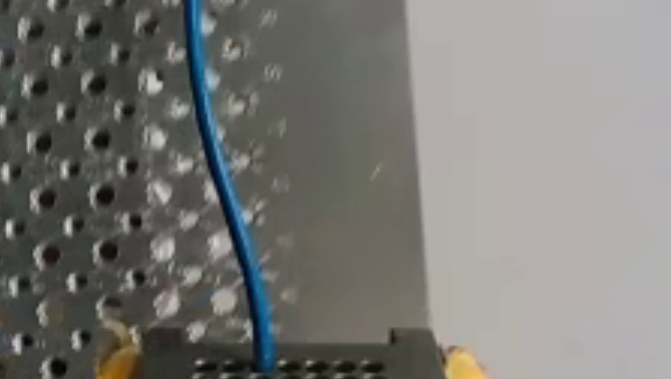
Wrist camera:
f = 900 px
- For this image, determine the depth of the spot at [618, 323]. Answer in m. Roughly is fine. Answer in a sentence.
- The distance between the lens and the spot at [618, 323] is 0.34 metres.
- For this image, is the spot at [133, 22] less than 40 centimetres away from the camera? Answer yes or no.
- yes
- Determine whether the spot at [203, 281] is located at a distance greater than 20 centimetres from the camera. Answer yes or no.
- yes
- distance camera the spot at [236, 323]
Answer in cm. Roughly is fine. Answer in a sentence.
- The spot at [236, 323] is at a depth of 31 centimetres.
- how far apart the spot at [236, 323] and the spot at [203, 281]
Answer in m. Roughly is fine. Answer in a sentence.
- The distance separating the spot at [236, 323] and the spot at [203, 281] is roughly 0.02 metres.
